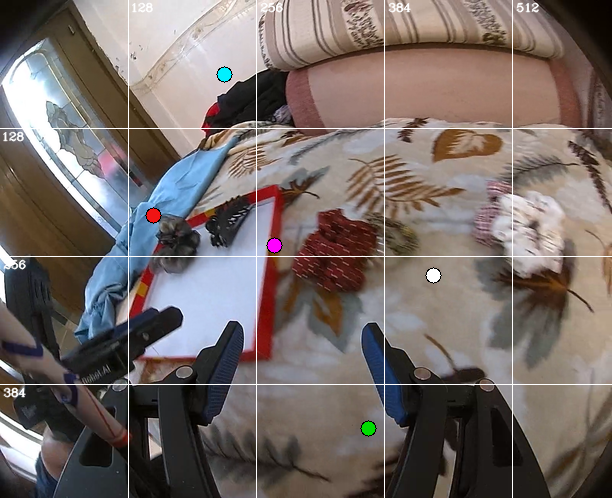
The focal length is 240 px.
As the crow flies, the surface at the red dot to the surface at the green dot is 0.68 m.
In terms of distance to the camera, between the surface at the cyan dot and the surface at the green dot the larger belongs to the surface at the cyan dot.
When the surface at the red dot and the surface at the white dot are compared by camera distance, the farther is the surface at the red dot.
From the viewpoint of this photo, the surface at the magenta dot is 0.29 m away.
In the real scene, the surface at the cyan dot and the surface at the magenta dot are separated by 0.93 m, point to point.
